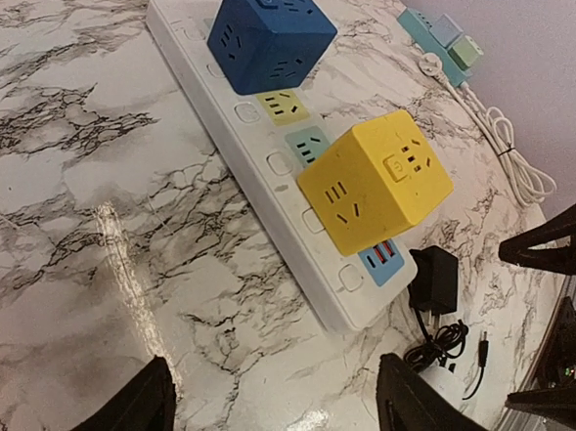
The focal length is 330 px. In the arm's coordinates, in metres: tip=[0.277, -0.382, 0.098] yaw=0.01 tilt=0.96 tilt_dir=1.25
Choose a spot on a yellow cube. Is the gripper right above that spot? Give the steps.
Yellow cube: at (379, 179)
Going straight down, the gripper lands at: (208, 364)
Offset right in the picture ≈ 0.059 m
Offset up in the picture ≈ 0.084 m
Picture right, in the arm's axes = (cos(yaw), sin(yaw)) = (cos(0.01), sin(0.01)) = (1.000, 0.010)
Picture up, in the arm's axes = (-sin(yaw), cos(yaw)) = (-0.010, 1.000)
Move = offset right · picture right + offset up · picture up = 0.059 · (1.000, 0.010) + 0.084 · (-0.010, 1.000) = (0.058, 0.085) m
Target = tip + move = (0.277, -0.382) + (0.058, 0.085) = (0.335, -0.297) m
Distance to move = √(0.058² + 0.085²) = 0.103 m
Lined up (within 0.02 m)? 0.103 ≥ 0.02, so no
